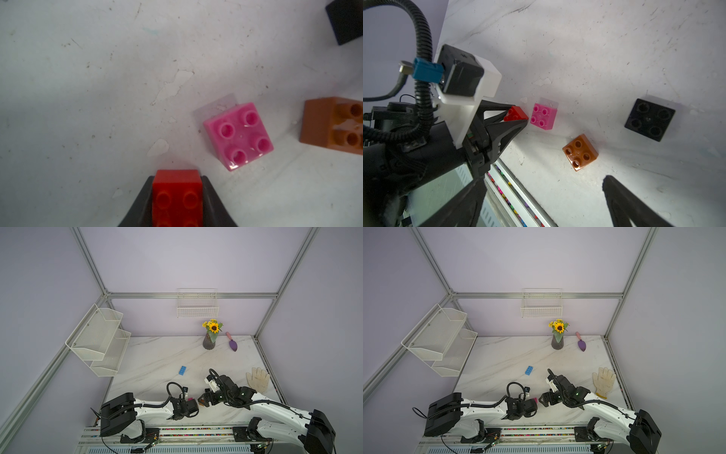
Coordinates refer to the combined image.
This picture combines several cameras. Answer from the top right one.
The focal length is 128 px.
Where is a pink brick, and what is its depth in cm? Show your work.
Position in the image: (543, 116)
Edges: (532, 113), (554, 119)
Apparent span = sqrt((554 - 532)^2 + (119 - 113)^2) = 23 px
Actual span ≈ 3.6 cm
Distance = focal length * actual span / apparent span = 128 * 3.6 / 23 = 20.0 cm
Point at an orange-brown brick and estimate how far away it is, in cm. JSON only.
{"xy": [580, 152], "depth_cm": 16.0}
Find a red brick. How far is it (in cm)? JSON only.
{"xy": [516, 114], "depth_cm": 21.7}
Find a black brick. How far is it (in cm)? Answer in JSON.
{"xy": [649, 120], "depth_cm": 12.6}
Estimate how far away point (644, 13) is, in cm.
14.9
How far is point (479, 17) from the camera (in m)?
0.333
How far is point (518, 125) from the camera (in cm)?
20.2
